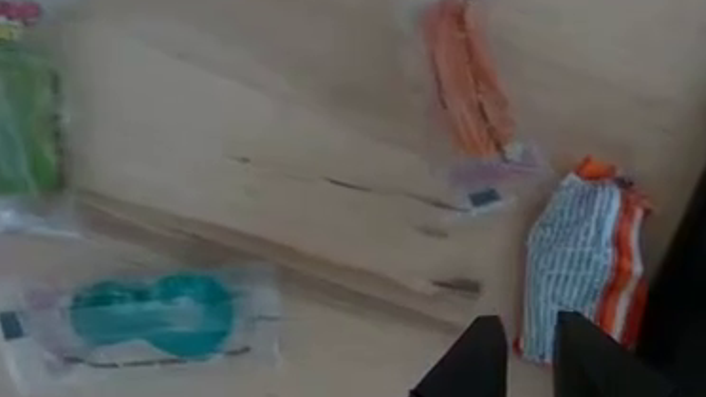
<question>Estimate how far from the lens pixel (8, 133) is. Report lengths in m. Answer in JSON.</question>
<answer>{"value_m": 0.189}</answer>
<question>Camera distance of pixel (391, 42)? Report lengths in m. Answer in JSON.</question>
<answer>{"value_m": 0.182}</answer>
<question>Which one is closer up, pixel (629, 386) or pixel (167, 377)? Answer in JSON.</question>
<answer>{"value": "pixel (629, 386)"}</answer>
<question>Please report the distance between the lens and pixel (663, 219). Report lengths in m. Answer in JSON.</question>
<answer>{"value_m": 0.187}</answer>
